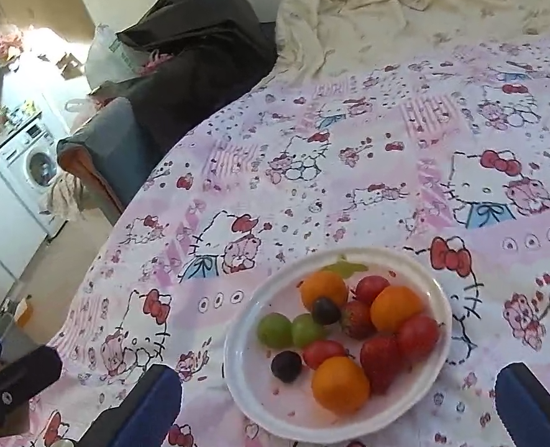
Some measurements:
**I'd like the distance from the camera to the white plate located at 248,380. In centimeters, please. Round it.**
31

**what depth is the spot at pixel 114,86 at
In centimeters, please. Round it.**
81

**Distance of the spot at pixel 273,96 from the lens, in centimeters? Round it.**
84

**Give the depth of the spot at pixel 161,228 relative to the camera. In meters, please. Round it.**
0.54

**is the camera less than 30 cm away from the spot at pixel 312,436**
yes

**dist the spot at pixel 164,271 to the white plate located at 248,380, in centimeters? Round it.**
20

